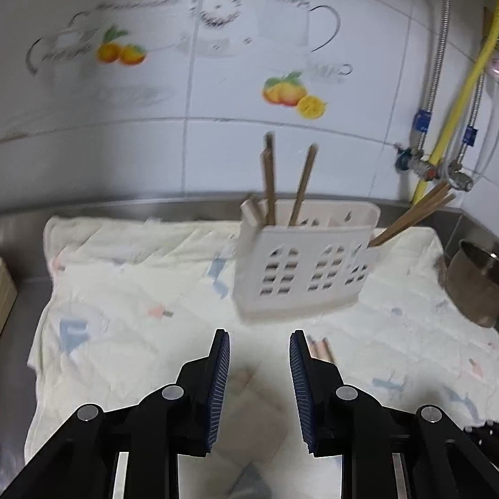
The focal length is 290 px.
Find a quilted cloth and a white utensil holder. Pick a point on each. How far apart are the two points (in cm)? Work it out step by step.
Quilted cloth: pixel (140, 300), depth ≈ 35.6 cm
White utensil holder: pixel (311, 267), depth ≈ 33.0 cm
Gap in the image plane ≈ 22.6 cm
Depth gap = 35.6 - 33.0 = 2.6 cm
Straight-line distance = √(gap in the image plane² + depth gap²) = √(22.6² + 2.6²) = 22.7 cm
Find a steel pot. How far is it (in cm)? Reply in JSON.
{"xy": [481, 284], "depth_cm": 37.9}
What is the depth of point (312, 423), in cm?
7.2
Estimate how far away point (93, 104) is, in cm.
27.8
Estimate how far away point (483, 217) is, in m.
0.528
